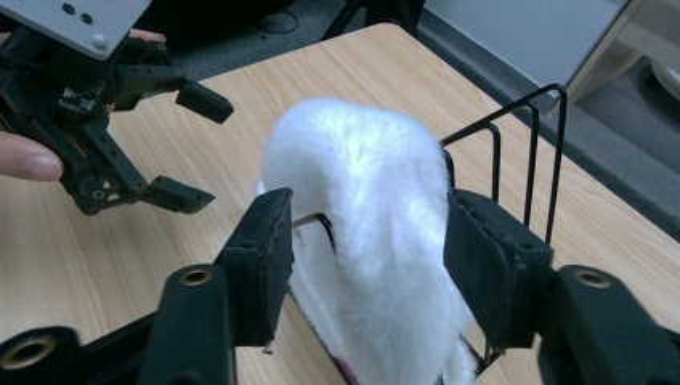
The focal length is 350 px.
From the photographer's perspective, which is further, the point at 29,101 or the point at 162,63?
the point at 162,63

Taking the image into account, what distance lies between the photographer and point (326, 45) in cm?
49.9

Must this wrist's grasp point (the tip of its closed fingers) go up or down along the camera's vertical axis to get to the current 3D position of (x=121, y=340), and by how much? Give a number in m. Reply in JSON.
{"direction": "down", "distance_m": 0.019}

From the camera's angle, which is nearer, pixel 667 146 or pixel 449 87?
pixel 449 87

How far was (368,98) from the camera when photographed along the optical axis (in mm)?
438

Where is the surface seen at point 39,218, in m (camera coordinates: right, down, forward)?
(-0.272, 0.024, 0.313)

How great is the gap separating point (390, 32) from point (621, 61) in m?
1.322

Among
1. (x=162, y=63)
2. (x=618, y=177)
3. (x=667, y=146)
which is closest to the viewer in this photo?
(x=162, y=63)

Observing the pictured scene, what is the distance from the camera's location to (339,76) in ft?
1.511

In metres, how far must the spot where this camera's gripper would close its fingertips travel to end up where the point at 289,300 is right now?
0.201

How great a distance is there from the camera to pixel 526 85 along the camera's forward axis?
53.04 inches

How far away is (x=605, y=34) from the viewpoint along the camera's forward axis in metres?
1.079

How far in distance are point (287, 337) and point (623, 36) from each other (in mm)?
1341

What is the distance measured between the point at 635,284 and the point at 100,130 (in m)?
0.445

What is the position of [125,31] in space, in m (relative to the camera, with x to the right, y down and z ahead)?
(-0.111, -0.084, 0.180)

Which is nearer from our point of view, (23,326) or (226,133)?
(23,326)

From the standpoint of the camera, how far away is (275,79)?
0.448 metres

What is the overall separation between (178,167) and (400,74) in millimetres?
303

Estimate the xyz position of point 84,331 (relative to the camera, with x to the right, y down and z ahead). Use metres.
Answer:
(-0.194, 0.106, 0.263)

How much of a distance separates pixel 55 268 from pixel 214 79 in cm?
26.8

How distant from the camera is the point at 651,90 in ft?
4.793

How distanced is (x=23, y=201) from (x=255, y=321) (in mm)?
373

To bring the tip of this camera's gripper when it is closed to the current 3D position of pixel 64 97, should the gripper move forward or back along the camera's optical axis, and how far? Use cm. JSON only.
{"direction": "forward", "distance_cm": 7.8}

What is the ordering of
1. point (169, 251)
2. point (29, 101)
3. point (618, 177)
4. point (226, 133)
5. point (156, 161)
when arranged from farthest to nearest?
1. point (618, 177)
2. point (226, 133)
3. point (156, 161)
4. point (169, 251)
5. point (29, 101)

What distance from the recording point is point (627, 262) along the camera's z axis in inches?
12.96

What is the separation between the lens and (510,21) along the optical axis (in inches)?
50.76

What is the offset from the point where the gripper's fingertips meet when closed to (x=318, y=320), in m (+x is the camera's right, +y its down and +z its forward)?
(-0.024, 0.086, 0.140)
